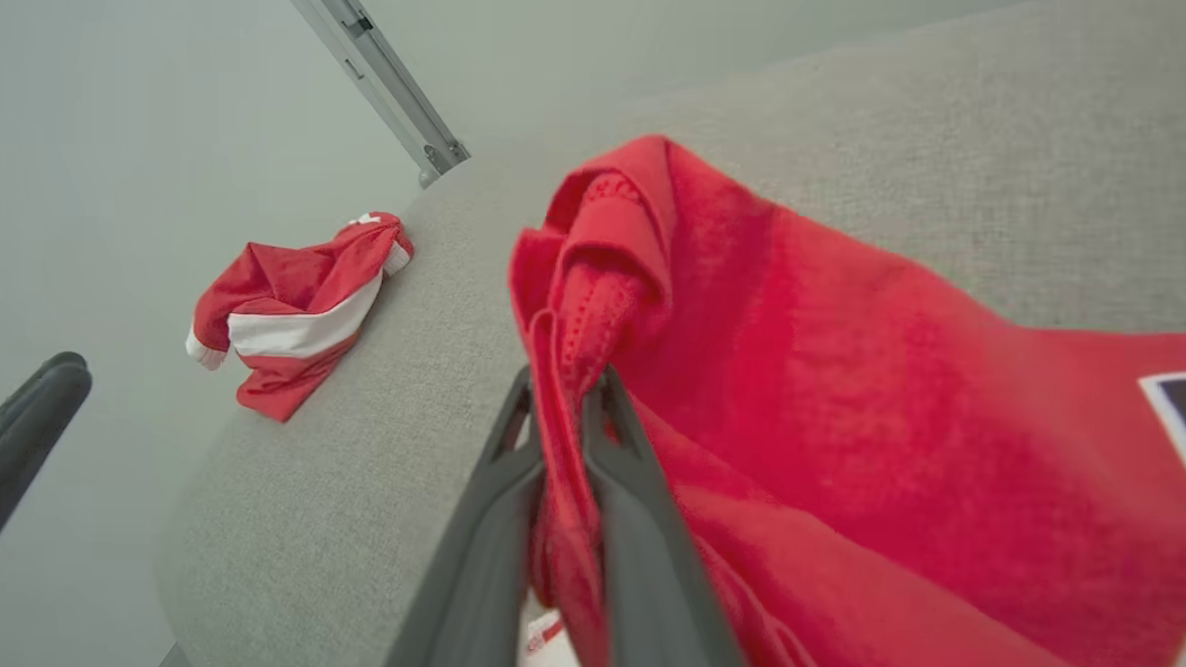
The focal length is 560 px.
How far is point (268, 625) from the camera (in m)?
0.287
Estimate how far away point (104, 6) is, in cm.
67.4
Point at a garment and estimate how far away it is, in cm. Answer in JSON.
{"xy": [283, 307], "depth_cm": 37.8}
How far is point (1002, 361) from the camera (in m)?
0.152
